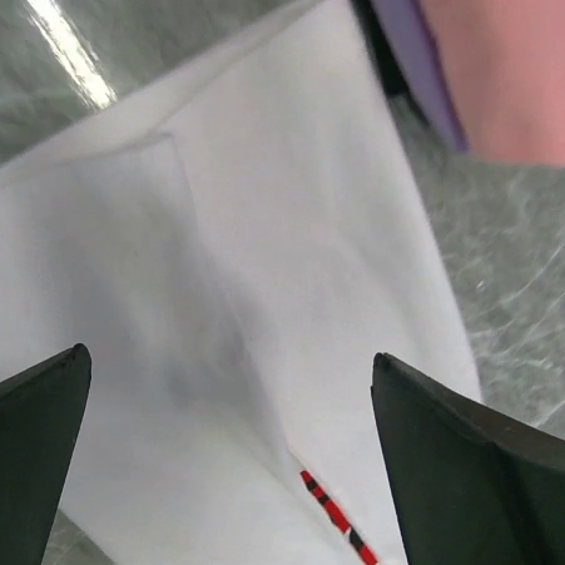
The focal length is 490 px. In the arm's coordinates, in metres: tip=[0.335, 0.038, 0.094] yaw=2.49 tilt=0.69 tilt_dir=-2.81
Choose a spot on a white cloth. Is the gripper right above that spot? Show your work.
White cloth: at (234, 259)
Going straight down, the gripper lands at: (161, 289)
Error right in the image ≈ 0.035 m
Error up in the image ≈ 0.010 m
Image right, in the arm's axes = (cos(yaw), sin(yaw)) = (cos(2.49), sin(2.49)) = (-0.795, 0.606)
Image up, in the arm's axes = (-sin(yaw), cos(yaw)) = (-0.606, -0.795)
Move = error right × image right + error up × image up = 0.035 × (-0.795, 0.606) + 0.010 × (-0.606, -0.795) = (-0.034, 0.013) m
Goal = tip + move = (0.335, 0.038) + (-0.034, 0.013) = (0.301, 0.051) m
Length of the move = √((-0.034)² + 0.013²) = 0.036 m
Lined up (within 0.02 m)? 0.036 ≥ 0.02, so no
